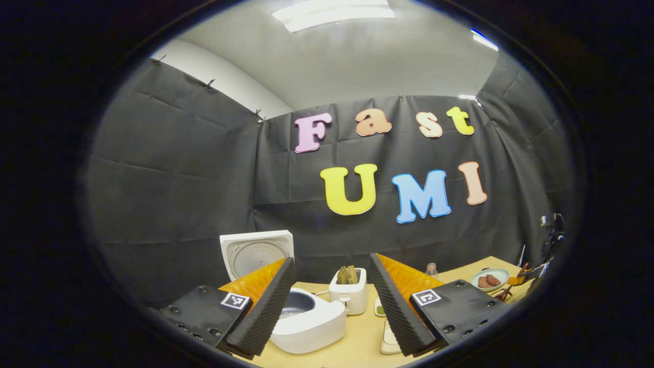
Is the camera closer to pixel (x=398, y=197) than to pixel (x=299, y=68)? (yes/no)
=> yes
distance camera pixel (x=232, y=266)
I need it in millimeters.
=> about 399mm
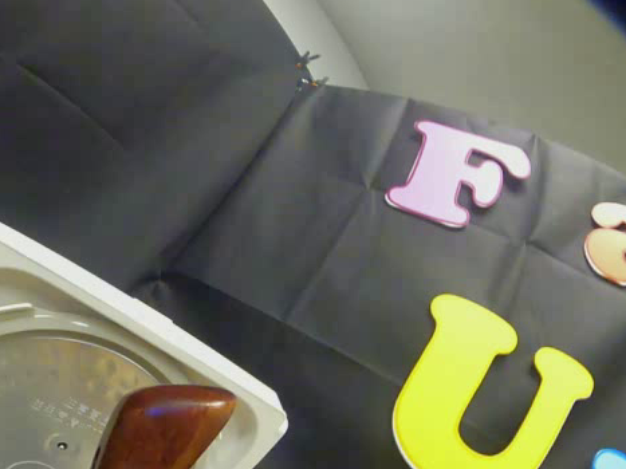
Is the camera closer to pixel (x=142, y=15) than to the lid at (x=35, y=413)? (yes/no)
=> no
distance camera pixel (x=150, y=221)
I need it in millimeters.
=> about 882mm
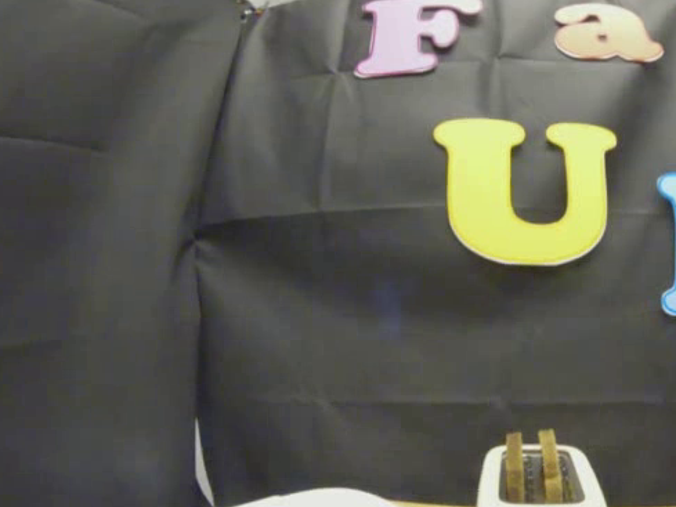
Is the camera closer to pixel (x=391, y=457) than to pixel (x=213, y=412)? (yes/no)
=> yes
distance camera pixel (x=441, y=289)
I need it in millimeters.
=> about 778mm
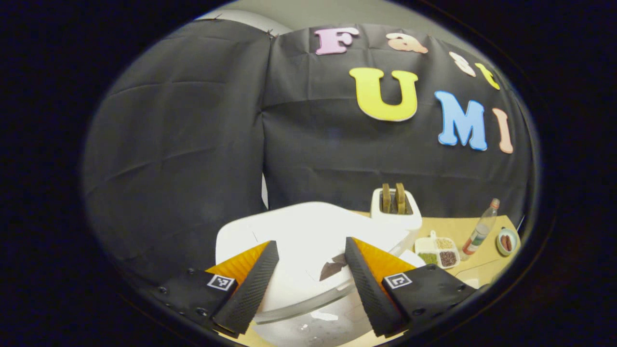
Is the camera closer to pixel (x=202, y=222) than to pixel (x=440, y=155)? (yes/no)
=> no
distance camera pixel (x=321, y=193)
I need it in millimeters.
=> about 828mm
